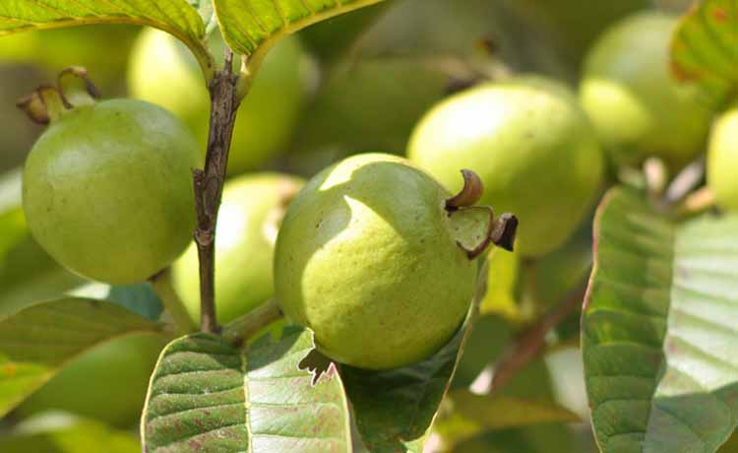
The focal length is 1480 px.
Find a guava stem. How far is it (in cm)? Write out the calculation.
Pixel: (215, 183)
Opposite edges: (201, 329), (226, 47)
Size in the image = sqrt((226 - 201)^2 + (329 - 47)^2) = 283 px
Real size: about 7.6 cm
Distance = focal length * real size / size in the image = 1480 * 7.6 / 283 = 39.7 cm
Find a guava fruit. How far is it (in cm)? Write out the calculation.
Pixel: (375, 262)
Opposite edges: (347, 160), (402, 364)
Size in the image = sqrt((402 - 347)^2 + (364 - 160)^2) = 211 px
Real size: about 5.7 cm
Distance = focal length * real size / size in the image = 1480 * 5.7 / 211 = 40.0 cm
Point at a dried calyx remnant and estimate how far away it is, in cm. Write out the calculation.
Pixel: (471, 211)
Opposite edges: (461, 170), (509, 250)
Size in the image = sqrt((509 - 461)^2 + (250 - 170)^2) = 93 px
Real size: about 2.5 cm
Distance = focal length * real size / size in the image = 1480 * 2.5 / 93 = 39.8 cm
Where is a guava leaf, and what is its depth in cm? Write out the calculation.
Pixel: (493, 415)
Opposite edges: (436, 420), (576, 414)
Size in the image = sqrt((576 - 436)^2 + (420 - 414)^2) = 140 px
Real size: about 4.7 cm
Distance = focal length * real size / size in the image = 1480 * 4.7 / 140 = 49.7 cm
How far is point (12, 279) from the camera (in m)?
0.596
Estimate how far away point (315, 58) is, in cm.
62.7
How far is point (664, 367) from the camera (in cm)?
42.7
